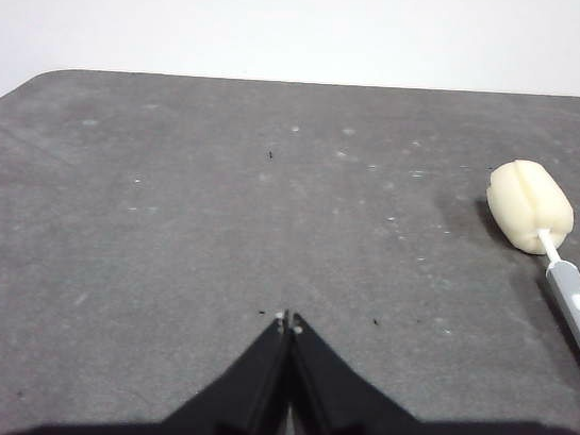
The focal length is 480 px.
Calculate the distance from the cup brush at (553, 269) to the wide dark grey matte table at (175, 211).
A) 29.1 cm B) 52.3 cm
A
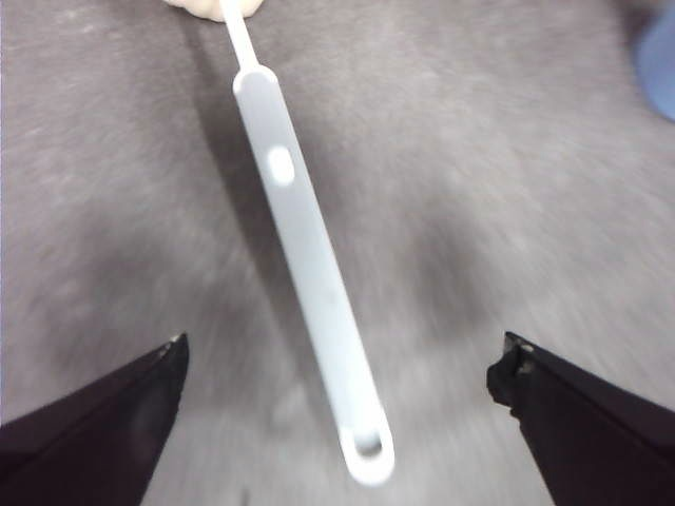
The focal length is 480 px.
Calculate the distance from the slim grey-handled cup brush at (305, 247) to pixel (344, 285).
2.5 cm.
